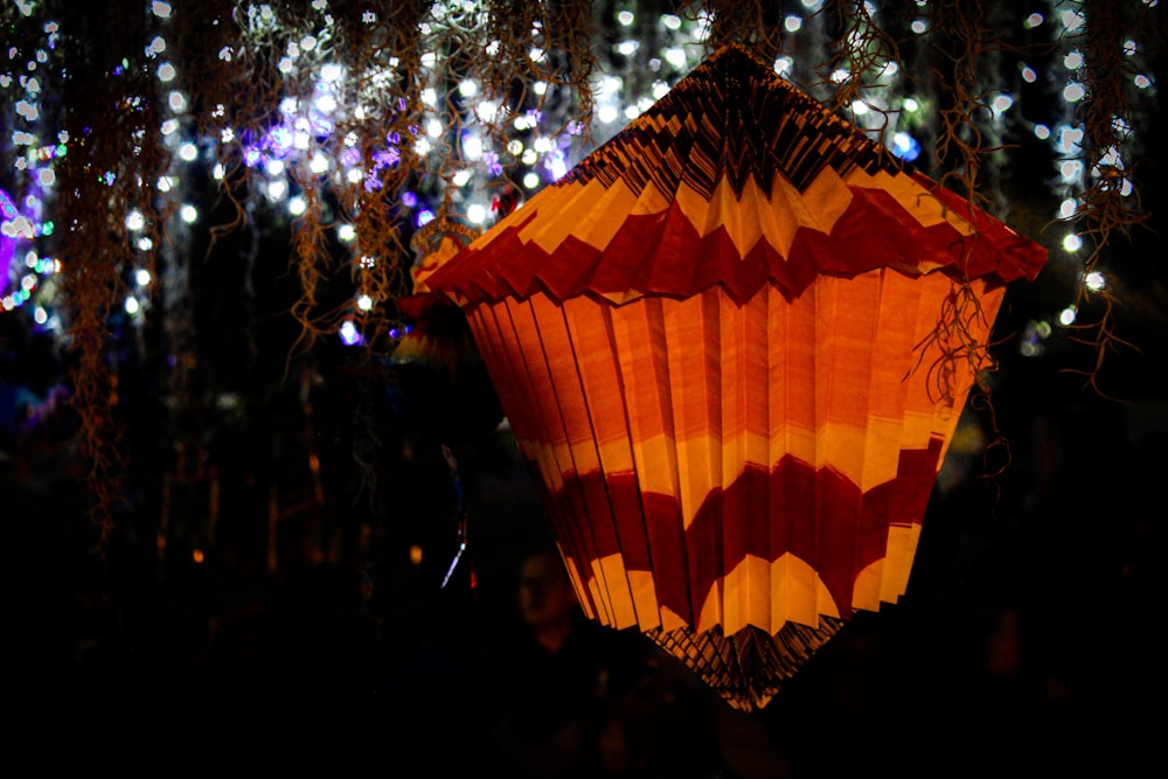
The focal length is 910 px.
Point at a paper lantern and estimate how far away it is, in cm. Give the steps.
Location: (736, 363)
Opposite edges: (727, 695), (745, 50)
Apparent span = sqrt((745 - 727)**2 + (695 - 50)**2) = 645 px
Physical span ~ 40.0 cm
Depth = focal length * physical span / apparent span = 910 * 40.0 / 645 = 56.4 cm
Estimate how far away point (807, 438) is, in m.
0.556
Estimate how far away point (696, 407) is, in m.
0.555
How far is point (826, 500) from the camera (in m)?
0.568
